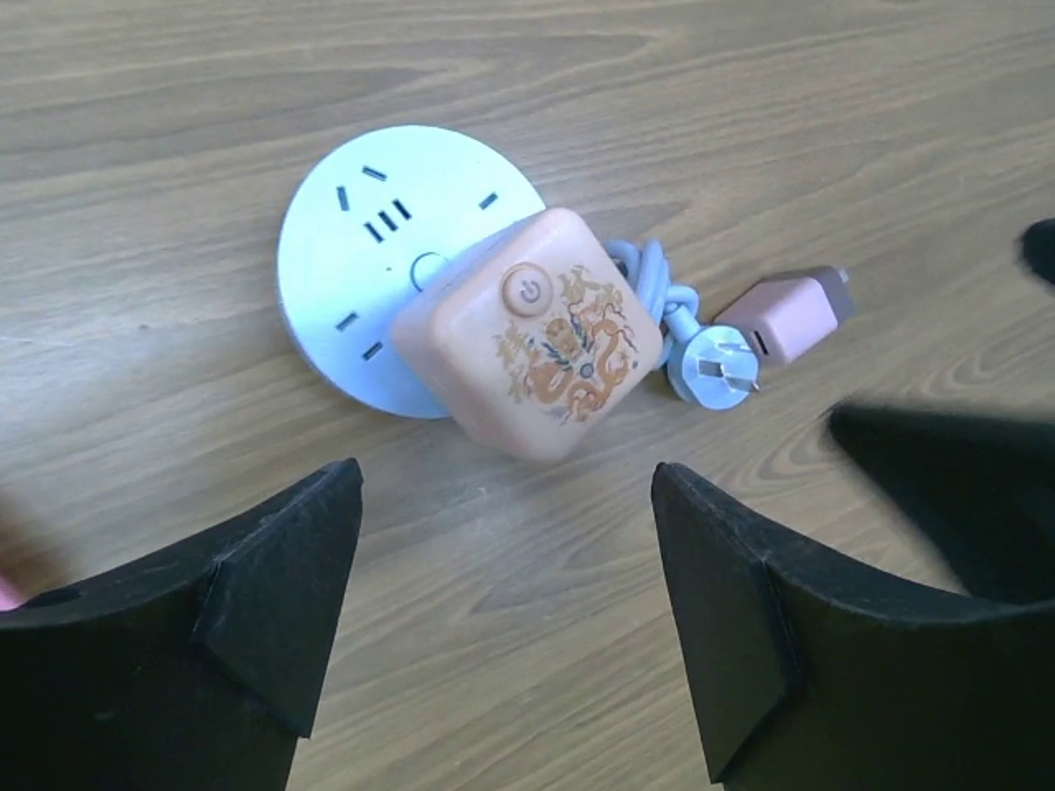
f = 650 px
Q: Of the power button and the round white plastic socket disc located at (404, 196), which has the smaller depth?
A: the power button
Q: Quick one: is the power button under 0.99 inches wide?
A: yep
